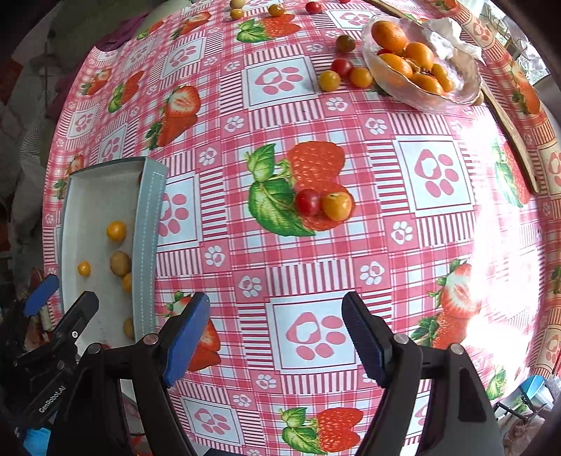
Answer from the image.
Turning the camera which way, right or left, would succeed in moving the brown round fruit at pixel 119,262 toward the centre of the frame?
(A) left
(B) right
A
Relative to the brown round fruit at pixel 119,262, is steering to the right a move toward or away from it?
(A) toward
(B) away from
B
